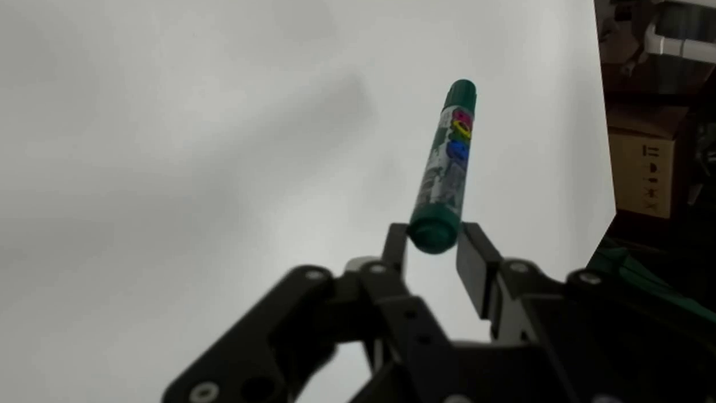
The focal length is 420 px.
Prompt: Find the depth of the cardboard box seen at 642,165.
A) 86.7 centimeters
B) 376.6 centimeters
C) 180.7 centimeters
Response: C

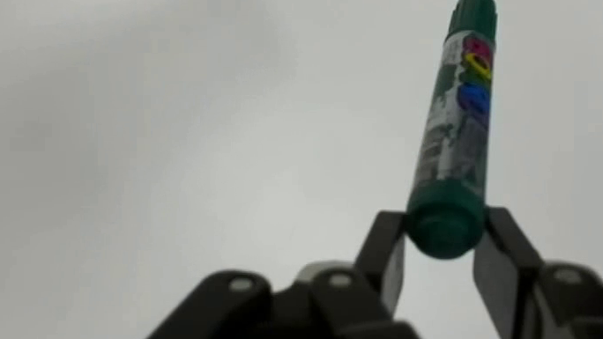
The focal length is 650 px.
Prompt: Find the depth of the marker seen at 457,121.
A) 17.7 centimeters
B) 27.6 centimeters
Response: A

